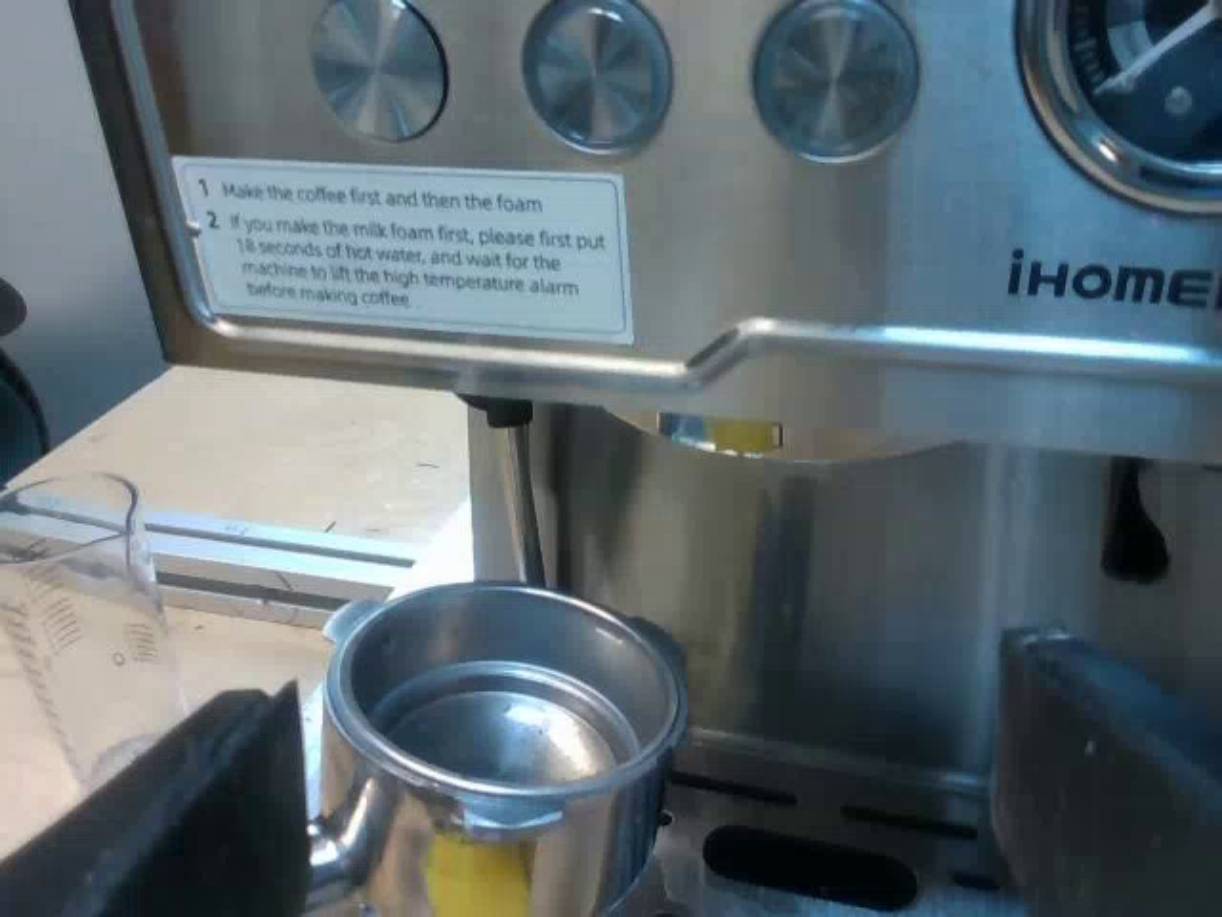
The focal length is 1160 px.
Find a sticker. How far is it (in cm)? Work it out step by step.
Location: (401, 245)
Edges: (399, 330), (406, 167)
Apparent size = √((406 − 399)² + (330 − 167)²) = 163 px
Real size ≈ 2.5 cm
Depth = focal length × real size / apparent size = 1160 × 2.5 / 163 = 17.8 cm
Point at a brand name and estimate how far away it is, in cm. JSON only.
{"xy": [1117, 283], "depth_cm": 14.6}
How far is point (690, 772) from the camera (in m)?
0.34
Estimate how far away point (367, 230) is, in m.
0.17
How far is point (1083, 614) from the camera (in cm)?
29.8
